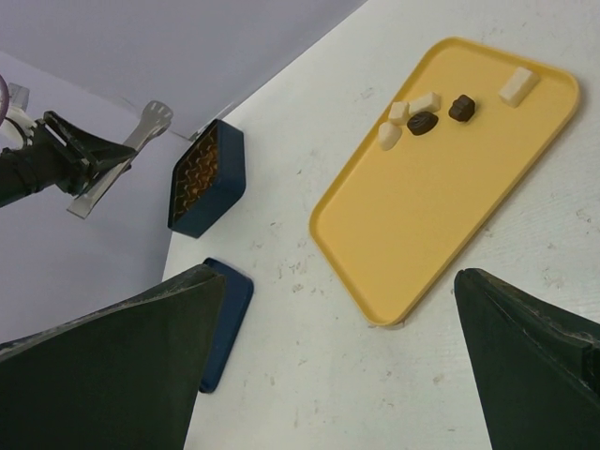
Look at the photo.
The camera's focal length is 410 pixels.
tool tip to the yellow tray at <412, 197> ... 321 millimetres
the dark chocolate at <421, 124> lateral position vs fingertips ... right 92 millimetres
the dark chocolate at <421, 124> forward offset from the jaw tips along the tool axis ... 307 millimetres
